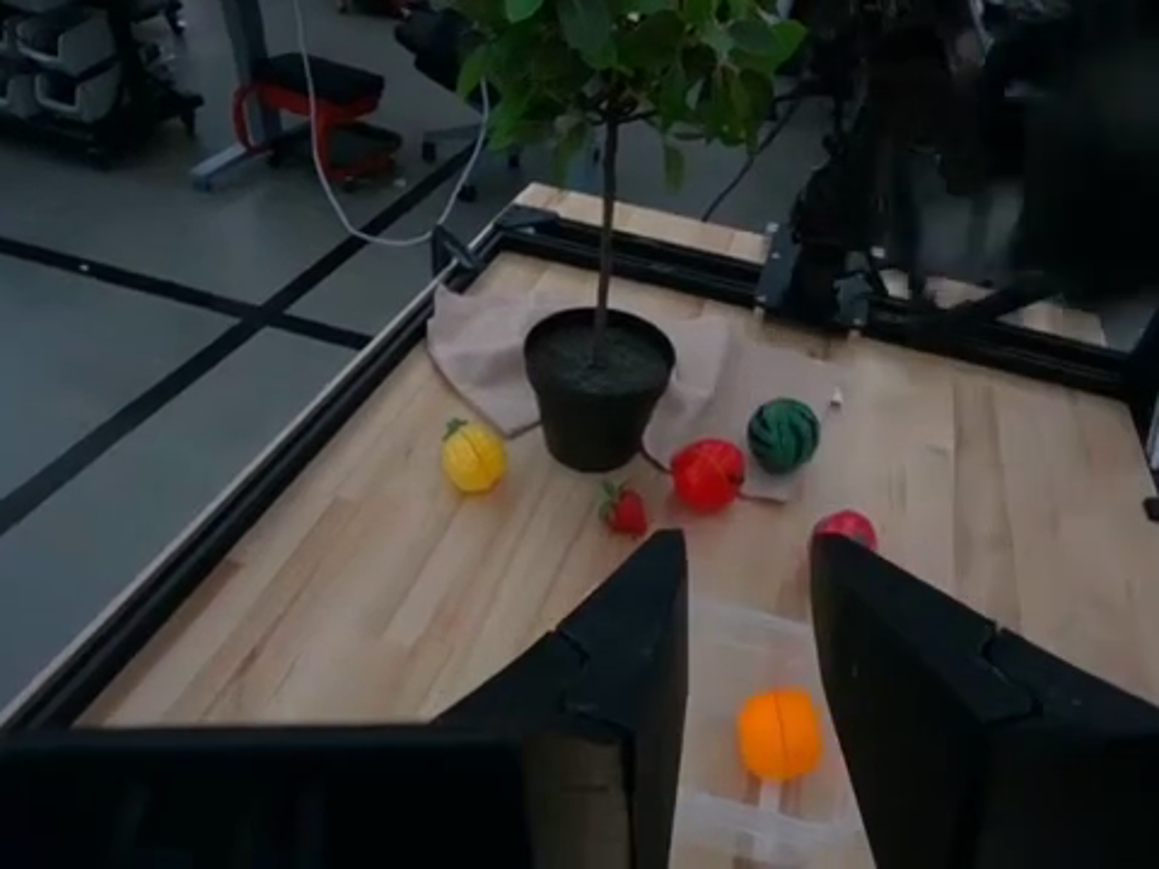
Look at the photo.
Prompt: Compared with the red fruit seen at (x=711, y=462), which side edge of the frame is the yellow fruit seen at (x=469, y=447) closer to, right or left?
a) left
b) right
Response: a

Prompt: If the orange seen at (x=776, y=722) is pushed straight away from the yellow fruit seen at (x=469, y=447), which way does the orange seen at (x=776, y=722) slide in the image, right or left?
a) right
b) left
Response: a

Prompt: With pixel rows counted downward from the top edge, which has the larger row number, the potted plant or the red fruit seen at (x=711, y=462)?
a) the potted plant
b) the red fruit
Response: b

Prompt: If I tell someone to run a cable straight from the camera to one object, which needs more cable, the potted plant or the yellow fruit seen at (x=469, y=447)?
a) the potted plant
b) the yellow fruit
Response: b

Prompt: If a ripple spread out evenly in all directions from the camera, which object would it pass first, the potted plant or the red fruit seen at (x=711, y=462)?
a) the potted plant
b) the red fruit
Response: a

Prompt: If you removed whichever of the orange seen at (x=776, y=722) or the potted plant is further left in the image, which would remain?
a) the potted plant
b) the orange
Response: b

